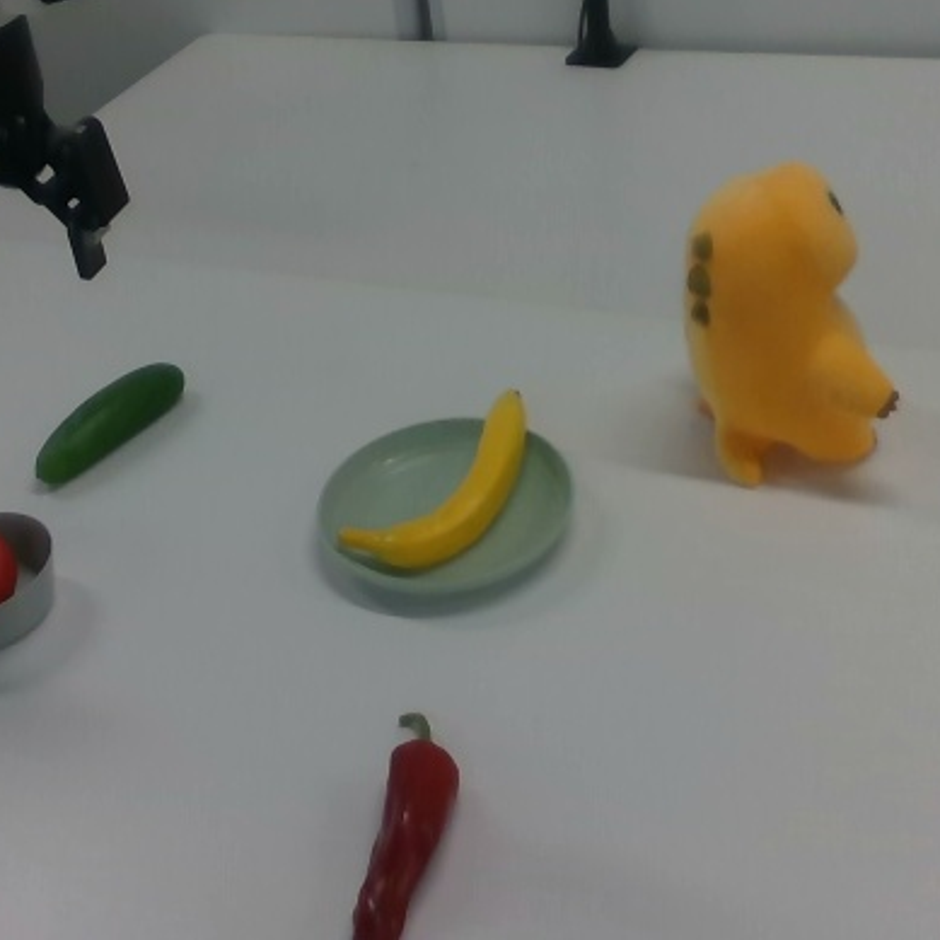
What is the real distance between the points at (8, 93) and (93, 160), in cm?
6.2
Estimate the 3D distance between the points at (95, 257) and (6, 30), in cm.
14.5
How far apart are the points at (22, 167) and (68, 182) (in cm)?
3.0
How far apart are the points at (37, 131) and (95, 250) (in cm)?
8.1
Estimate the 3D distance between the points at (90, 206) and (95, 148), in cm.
3.4
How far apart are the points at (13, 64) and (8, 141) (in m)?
0.051
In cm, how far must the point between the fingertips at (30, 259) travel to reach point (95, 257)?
5.9
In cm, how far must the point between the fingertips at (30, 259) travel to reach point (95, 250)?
6.0
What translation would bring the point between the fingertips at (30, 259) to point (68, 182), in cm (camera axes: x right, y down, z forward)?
3.5, -4.2, -5.0
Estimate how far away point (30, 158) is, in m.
0.847
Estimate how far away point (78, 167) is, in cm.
83.5
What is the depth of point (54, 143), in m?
0.841
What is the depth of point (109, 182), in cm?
86.1
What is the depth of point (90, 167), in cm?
84.0
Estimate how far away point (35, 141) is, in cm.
83.9
